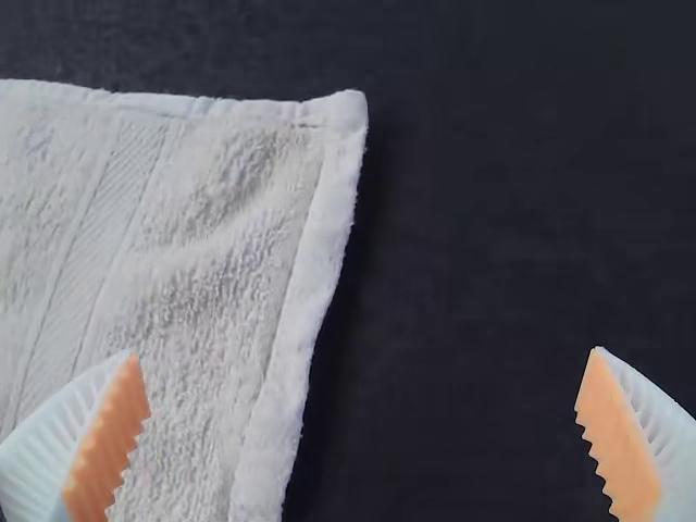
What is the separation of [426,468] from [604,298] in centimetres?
7.4

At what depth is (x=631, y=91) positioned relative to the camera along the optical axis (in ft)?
0.664

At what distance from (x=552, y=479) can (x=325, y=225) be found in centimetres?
9.7

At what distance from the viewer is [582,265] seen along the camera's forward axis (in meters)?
0.172

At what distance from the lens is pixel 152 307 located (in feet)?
0.542

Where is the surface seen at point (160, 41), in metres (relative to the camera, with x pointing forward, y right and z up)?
(0.215, -0.080, 0.094)

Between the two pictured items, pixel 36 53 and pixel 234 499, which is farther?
pixel 36 53

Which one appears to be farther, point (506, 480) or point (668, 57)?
point (668, 57)

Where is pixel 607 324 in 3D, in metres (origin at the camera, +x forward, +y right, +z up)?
(0.164, 0.075, -0.015)

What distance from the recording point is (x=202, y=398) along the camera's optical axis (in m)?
0.155

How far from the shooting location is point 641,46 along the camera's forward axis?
21.4 cm

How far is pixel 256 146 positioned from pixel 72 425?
0.381ft

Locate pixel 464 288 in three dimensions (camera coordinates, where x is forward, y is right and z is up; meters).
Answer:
(0.170, 0.031, -0.004)

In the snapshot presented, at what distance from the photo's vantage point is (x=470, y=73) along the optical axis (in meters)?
0.204

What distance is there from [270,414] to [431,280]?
0.060 meters

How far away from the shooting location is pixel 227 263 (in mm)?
170

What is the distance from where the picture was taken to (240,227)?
175 millimetres

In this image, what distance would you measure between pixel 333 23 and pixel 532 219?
109 millimetres

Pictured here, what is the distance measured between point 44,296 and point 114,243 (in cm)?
3.0

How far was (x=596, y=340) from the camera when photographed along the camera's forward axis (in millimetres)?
163

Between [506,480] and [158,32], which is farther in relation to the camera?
[158,32]
